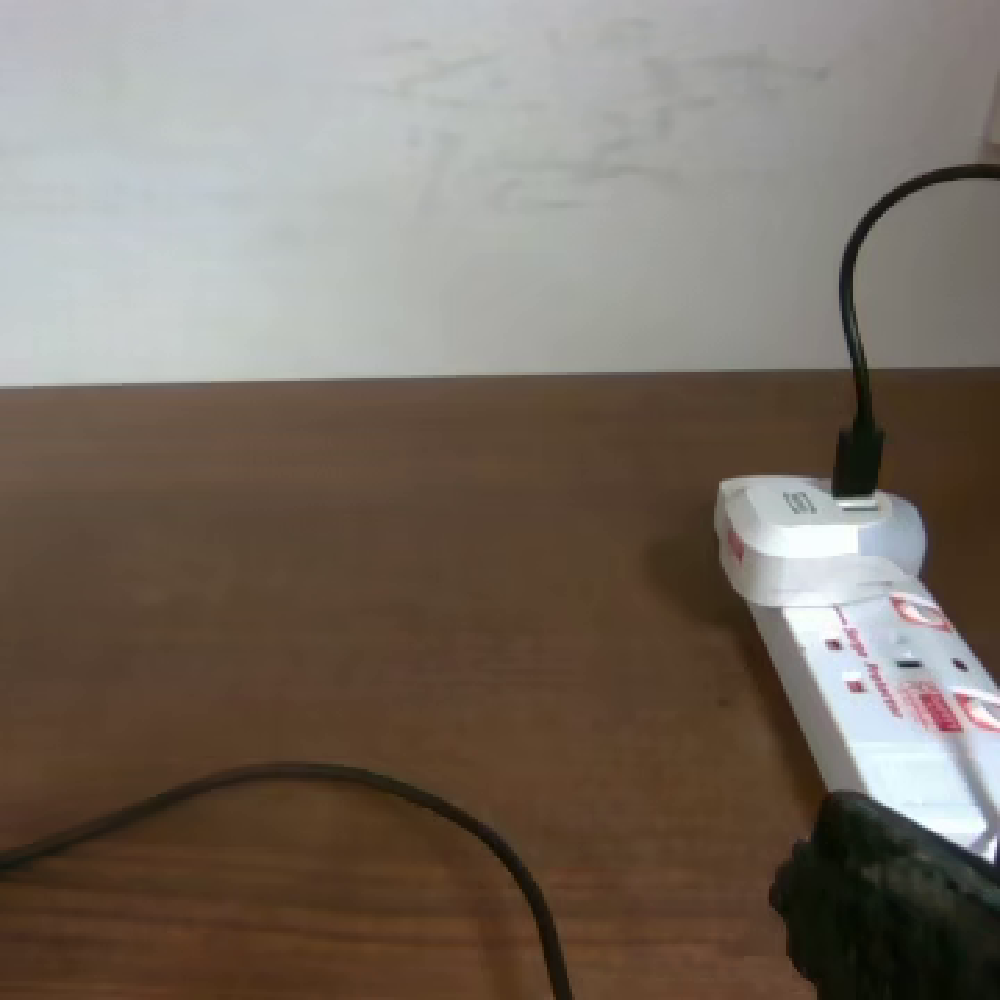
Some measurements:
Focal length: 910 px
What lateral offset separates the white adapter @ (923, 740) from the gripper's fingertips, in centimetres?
right: 17.2 centimetres
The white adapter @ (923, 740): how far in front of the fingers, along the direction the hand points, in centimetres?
15.7 centimetres
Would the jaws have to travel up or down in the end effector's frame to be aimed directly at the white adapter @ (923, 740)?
down
